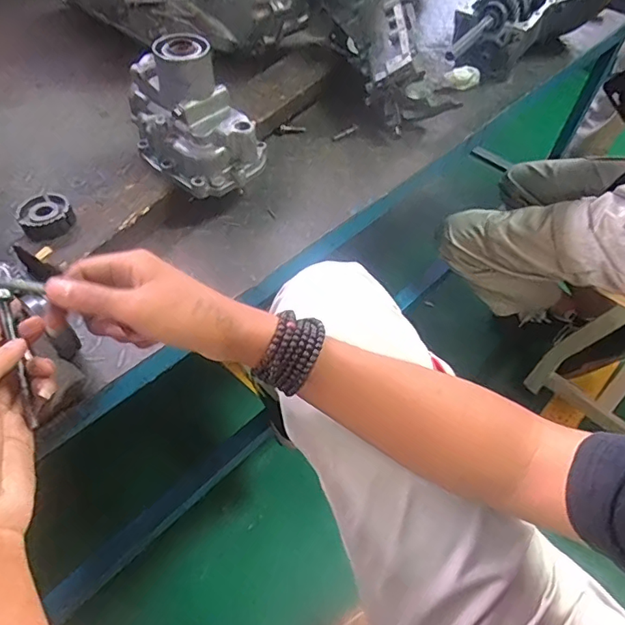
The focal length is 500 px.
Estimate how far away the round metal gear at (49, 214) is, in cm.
57.9
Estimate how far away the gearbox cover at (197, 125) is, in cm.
61.9
